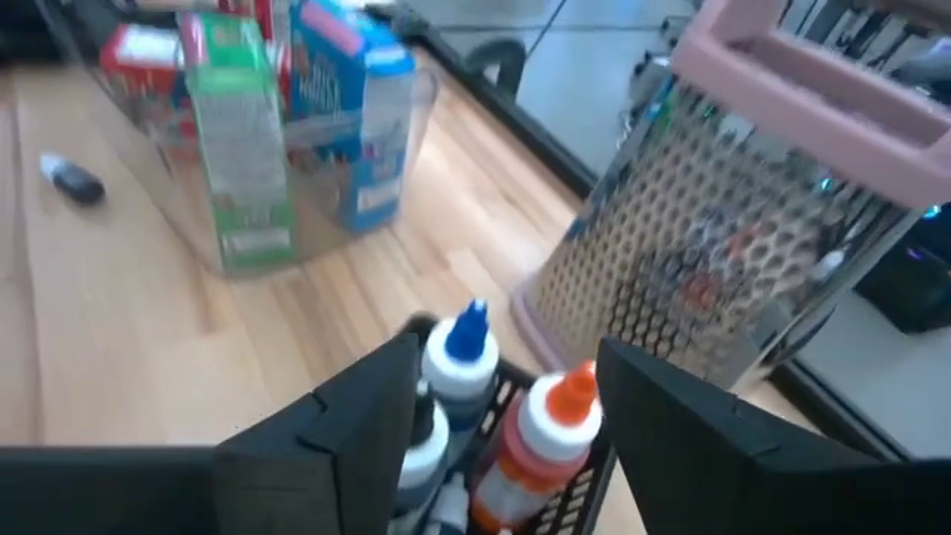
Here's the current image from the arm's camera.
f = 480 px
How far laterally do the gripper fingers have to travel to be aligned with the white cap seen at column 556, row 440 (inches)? right: 0.7 inches
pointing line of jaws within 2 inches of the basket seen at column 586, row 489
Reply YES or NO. NO
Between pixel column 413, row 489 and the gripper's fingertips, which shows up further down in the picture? pixel column 413, row 489
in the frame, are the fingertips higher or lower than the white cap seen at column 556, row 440 higher
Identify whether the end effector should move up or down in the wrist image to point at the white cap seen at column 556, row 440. down
